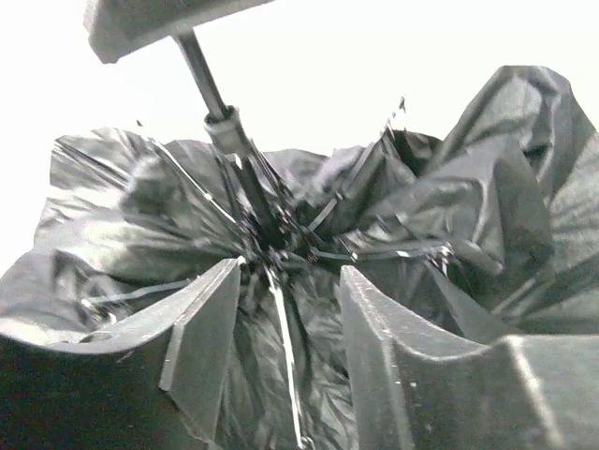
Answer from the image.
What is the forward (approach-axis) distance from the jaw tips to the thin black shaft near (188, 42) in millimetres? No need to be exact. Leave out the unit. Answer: 72
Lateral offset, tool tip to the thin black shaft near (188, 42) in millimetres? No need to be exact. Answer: 40 to the left
